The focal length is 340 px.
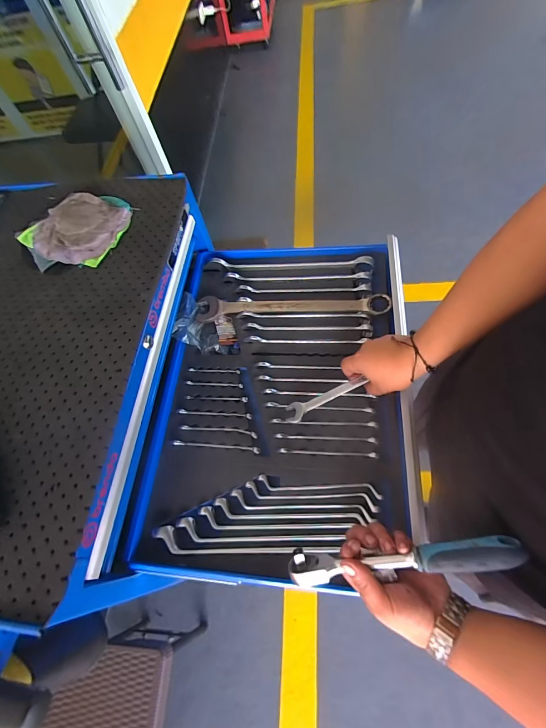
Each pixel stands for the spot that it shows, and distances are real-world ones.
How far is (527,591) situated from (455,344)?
0.899ft

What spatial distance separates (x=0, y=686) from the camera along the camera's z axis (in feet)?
1.12

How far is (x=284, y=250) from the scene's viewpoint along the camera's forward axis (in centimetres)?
69.9

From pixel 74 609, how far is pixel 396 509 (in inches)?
16.09

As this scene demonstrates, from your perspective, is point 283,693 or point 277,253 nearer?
point 277,253

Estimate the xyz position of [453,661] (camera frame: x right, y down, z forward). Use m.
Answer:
(0.175, 0.288, 0.326)

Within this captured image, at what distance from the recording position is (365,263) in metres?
0.66

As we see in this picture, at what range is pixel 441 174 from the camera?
2.08m

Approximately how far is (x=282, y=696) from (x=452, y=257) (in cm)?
217.5

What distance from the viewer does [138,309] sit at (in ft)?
1.59

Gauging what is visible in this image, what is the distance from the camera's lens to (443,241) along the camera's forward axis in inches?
78.17

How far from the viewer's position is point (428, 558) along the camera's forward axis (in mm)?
347

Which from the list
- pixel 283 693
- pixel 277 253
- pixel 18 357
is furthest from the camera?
pixel 283 693

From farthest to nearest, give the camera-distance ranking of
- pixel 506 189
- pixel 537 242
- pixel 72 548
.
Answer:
pixel 506 189, pixel 72 548, pixel 537 242

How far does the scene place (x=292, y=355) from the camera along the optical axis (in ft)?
1.99

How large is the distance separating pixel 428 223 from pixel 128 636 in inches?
93.78

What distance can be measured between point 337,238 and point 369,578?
2085 millimetres

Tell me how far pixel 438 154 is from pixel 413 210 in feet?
1.40

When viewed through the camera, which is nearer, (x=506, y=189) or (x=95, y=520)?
(x=95, y=520)

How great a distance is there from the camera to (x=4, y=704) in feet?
1.08

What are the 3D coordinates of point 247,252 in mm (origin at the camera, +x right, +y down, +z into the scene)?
(-53, -235, 709)

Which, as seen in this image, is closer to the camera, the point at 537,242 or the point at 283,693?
the point at 537,242

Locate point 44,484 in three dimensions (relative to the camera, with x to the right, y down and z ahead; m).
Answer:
(-0.266, 0.140, 0.391)
